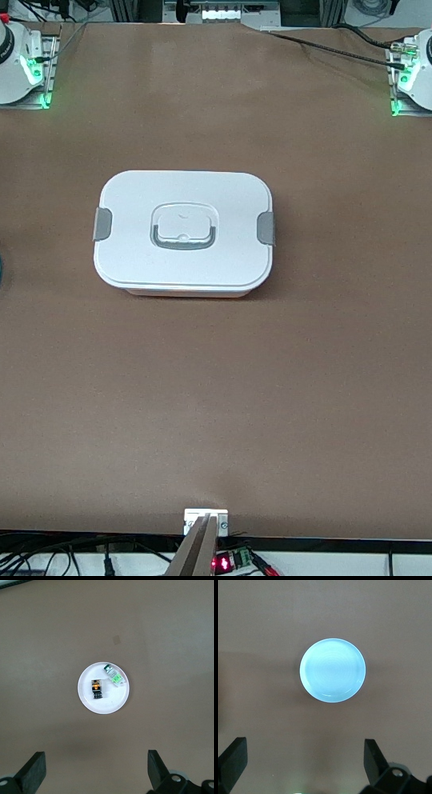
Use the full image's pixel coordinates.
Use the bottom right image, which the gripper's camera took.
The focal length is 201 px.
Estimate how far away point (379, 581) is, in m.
0.532
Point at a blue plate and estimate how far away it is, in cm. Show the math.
Location: (333, 670)
Edge pixels: (299, 670), (365, 670)
Span in the image = 365 - 299 = 66 px
Physical span ≈ 18.6 cm
Depth = focal length * physical span / span in the image = 201 * 18.6 / 66 = 56.6 cm
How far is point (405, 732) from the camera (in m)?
0.624
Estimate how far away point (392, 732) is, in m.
0.623
